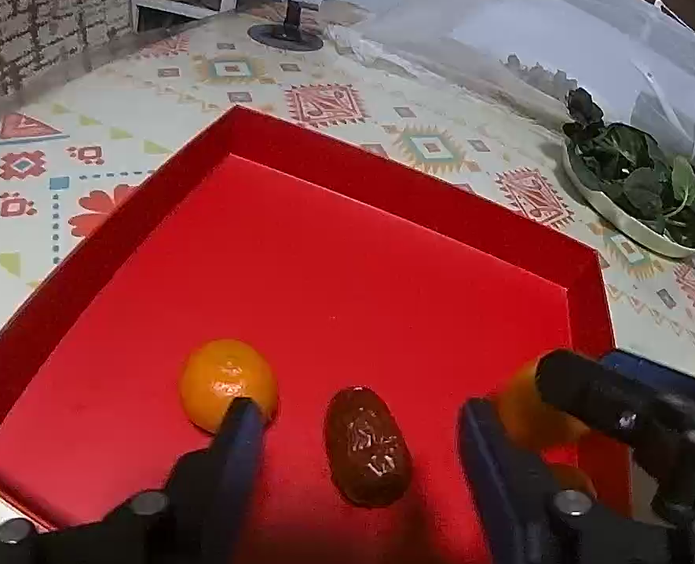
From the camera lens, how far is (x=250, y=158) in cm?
28.2

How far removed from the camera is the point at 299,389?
0.188 m

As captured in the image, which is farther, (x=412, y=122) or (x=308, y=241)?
(x=412, y=122)

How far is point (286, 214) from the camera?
258 mm

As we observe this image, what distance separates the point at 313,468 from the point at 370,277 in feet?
0.350

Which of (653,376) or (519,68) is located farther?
(519,68)

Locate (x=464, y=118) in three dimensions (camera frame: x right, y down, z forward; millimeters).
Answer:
(111, -158, 435)

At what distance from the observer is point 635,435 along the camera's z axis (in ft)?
0.352

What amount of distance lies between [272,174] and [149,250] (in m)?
0.095

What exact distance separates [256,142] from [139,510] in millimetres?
237

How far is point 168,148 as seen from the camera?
0.920ft

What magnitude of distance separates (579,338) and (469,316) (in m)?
0.066

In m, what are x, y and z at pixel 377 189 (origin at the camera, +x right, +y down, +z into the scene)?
(0.017, -0.053, 0.275)

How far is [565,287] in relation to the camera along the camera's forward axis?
0.921 feet

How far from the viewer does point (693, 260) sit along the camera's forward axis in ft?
1.276

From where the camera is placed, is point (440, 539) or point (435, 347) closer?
point (440, 539)

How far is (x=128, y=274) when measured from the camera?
202 millimetres

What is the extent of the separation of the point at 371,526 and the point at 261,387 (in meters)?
0.063

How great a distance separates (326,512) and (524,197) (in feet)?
0.948

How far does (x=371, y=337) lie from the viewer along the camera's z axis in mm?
216

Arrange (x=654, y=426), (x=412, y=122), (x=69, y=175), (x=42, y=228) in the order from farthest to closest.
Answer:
1. (x=412, y=122)
2. (x=69, y=175)
3. (x=42, y=228)
4. (x=654, y=426)

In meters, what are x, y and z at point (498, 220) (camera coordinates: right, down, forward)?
(0.087, -0.035, 0.267)

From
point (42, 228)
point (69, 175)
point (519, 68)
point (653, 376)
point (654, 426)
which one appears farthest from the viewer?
point (519, 68)
